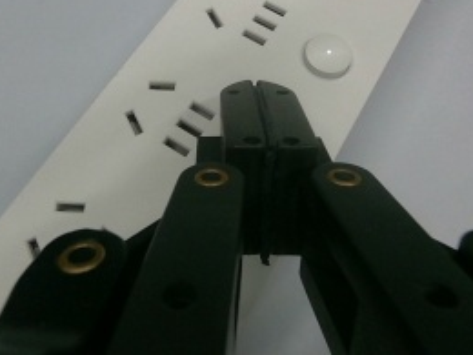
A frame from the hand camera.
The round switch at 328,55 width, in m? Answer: 0.015
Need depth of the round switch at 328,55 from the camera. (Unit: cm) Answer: 12.5
